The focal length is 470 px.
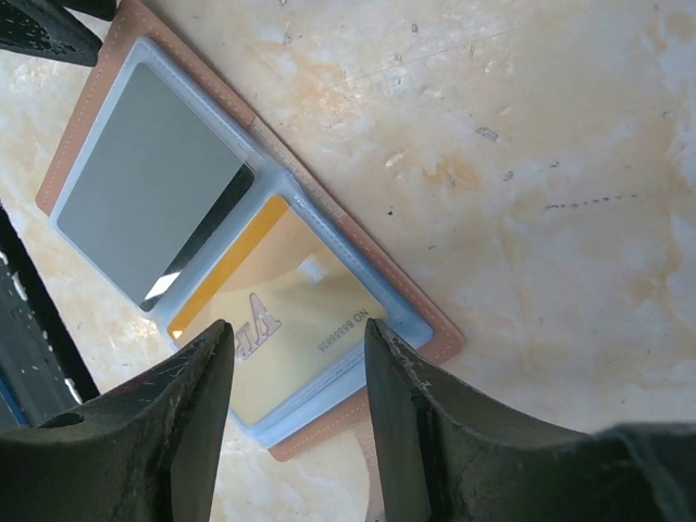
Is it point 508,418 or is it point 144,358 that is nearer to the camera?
point 508,418

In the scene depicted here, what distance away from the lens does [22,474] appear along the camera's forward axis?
0.041m

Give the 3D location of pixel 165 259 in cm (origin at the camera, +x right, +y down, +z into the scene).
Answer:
(-7.2, -0.1, 18.1)

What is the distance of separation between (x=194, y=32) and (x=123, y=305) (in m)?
0.125

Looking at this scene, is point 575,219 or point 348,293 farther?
point 348,293

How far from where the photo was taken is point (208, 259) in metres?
0.173

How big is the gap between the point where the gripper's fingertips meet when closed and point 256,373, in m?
0.047

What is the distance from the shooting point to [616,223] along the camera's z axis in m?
0.130

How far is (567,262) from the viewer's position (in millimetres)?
137

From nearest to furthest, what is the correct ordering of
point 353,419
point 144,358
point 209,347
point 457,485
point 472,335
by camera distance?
point 457,485, point 209,347, point 472,335, point 353,419, point 144,358

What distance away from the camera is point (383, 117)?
140 millimetres

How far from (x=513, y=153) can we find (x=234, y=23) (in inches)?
3.69

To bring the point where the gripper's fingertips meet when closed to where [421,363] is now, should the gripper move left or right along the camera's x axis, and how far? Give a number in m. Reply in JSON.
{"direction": "right", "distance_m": 0.032}

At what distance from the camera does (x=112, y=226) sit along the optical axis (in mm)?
187

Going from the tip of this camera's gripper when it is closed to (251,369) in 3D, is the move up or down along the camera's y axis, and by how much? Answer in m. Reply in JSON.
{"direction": "down", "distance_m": 0.021}

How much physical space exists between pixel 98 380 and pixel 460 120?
21.9 centimetres

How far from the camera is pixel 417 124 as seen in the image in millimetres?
138

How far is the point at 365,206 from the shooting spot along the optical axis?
0.152 metres

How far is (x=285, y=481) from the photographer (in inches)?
8.39

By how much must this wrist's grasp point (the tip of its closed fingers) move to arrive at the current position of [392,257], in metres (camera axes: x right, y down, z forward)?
(0.030, -0.023, 0.007)

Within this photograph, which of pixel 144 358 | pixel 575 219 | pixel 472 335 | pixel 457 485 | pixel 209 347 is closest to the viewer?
pixel 457 485

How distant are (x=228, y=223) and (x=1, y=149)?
0.128 metres

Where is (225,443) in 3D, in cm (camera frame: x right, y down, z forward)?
(-5.8, 8.7, 21.9)

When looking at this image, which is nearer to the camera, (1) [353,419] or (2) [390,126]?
(2) [390,126]

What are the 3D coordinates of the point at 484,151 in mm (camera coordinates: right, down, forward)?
(38, -30, 134)

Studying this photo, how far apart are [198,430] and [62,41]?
12.0cm

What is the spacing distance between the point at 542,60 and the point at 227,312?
0.130 meters
